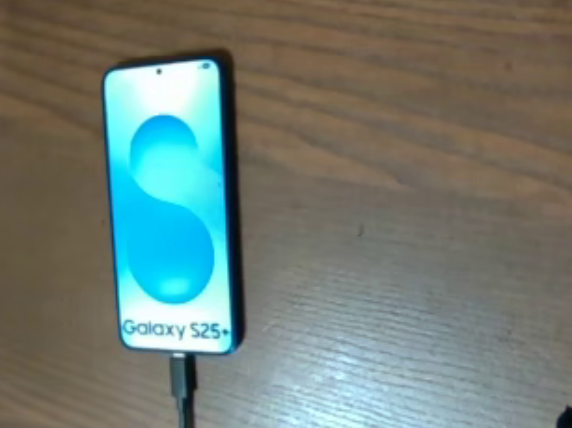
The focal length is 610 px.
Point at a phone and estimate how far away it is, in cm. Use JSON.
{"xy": [164, 93], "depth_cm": 31.6}
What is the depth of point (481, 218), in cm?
28.6
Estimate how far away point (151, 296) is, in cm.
33.4
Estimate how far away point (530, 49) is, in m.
0.271
